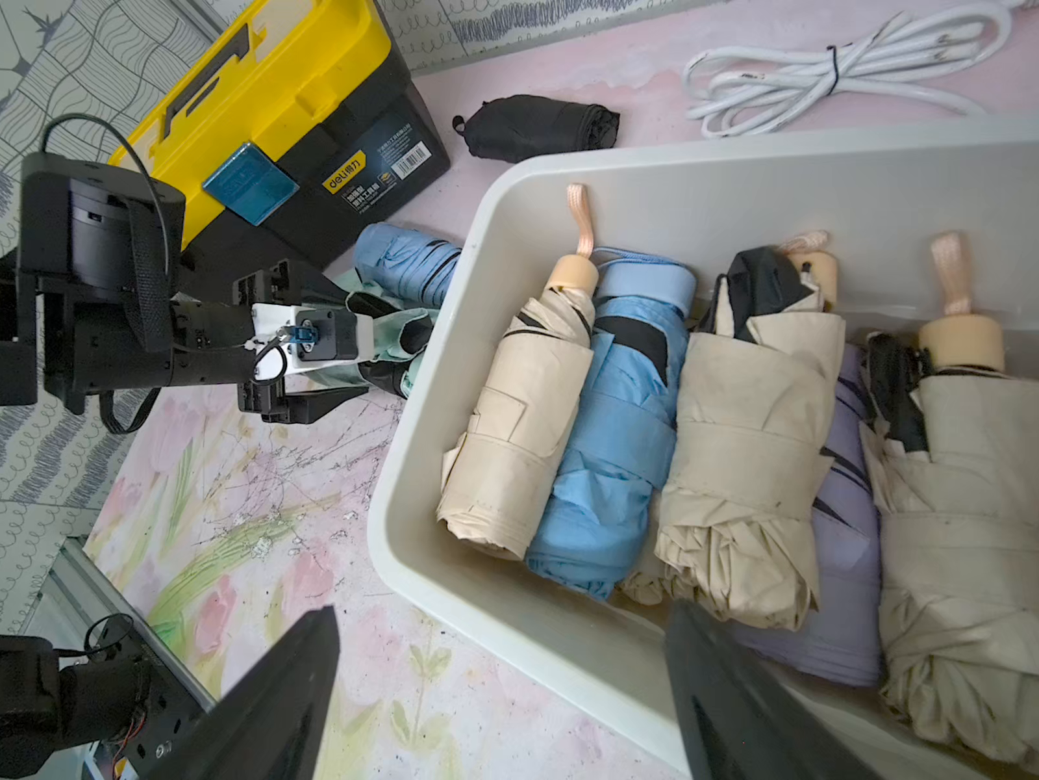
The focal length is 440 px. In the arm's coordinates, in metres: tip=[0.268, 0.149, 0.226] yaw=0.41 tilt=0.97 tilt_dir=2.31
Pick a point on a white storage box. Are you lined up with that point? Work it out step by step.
White storage box: pixel (418, 472)
Going straight down, the gripper lands at: (636, 613)
Offset right in the picture ≈ -0.084 m
Offset up in the picture ≈ 0.060 m
Picture right, in the arm's axes = (cos(yaw), sin(yaw)) = (cos(0.41), sin(0.41)) = (0.917, 0.399)
Picture up, in the arm's axes = (-sin(yaw), cos(yaw)) = (-0.399, 0.917)
Move = offset right * picture right + offset up * picture up = -0.084 * (0.917, 0.399) + 0.060 * (-0.399, 0.917) = (-0.101, 0.022) m
New position = tip + move = (0.268, 0.149) + (-0.101, 0.022) = (0.167, 0.171) m
Distance to move = sqrt((-0.101)^2 + 0.022^2) = 0.103 m
Lined up (within 0.02 m)? 0.103 >= 0.02, so no
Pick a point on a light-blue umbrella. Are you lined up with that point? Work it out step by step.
Light-blue umbrella: pixel (405, 260)
Going straight down, the gripper lands at: (636, 613)
Offset right in the picture ≈ -0.182 m
Offset up in the picture ≈ 0.285 m
Picture right, in the arm's axes = (cos(yaw), sin(yaw)) = (cos(0.41), sin(0.41)) = (0.917, 0.399)
Picture up, in the arm's axes = (-sin(yaw), cos(yaw)) = (-0.399, 0.917)
Move = offset right * picture right + offset up * picture up = -0.182 * (0.917, 0.399) + 0.285 * (-0.399, 0.917) = (-0.281, 0.189) m
New position = tip + move = (0.268, 0.149) + (-0.281, 0.189) = (-0.013, 0.338) m
Distance to move = sqrt((-0.281)^2 + 0.189^2) = 0.339 m
Lined up (within 0.02 m)? 0.339 >= 0.02, so no
